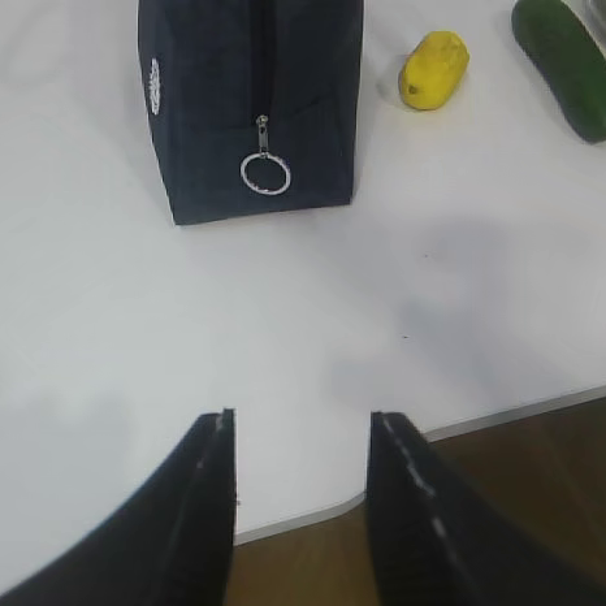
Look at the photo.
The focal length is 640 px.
Judging by the image, how wide do you think the yellow lemon is? (Unit: mm)
It measures about 43 mm.

Estimate the camera's range to the dark green cucumber. (Unit: mm)
Maybe 478 mm.

length the yellow lemon please
(Unit: mm)
About 64 mm.

Between the navy lunch bag and the yellow lemon, which is at greater depth?
The yellow lemon is the more distant one.

